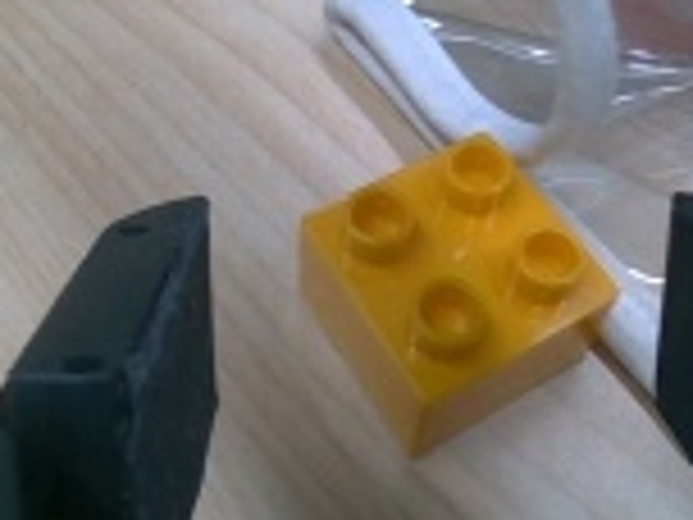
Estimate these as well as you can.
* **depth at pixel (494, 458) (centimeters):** 13.9
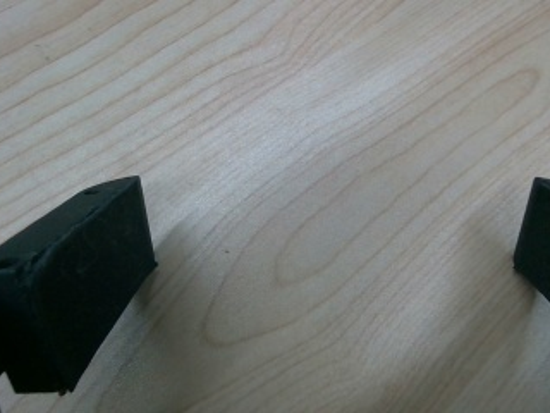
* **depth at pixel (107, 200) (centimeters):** 7.2
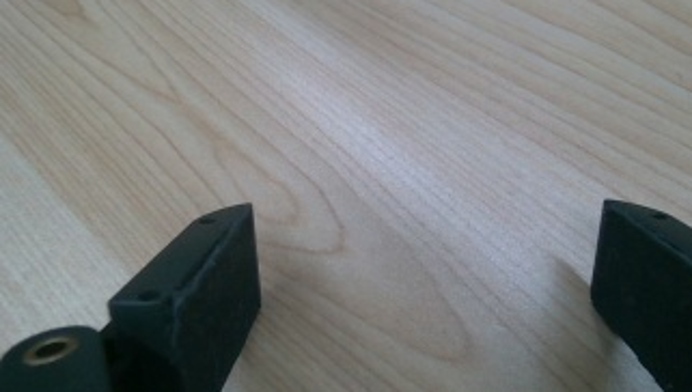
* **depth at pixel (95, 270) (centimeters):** 11.2
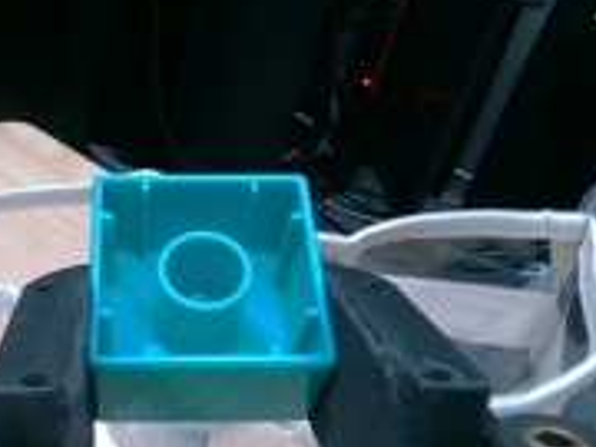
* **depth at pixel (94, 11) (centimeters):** 157.1
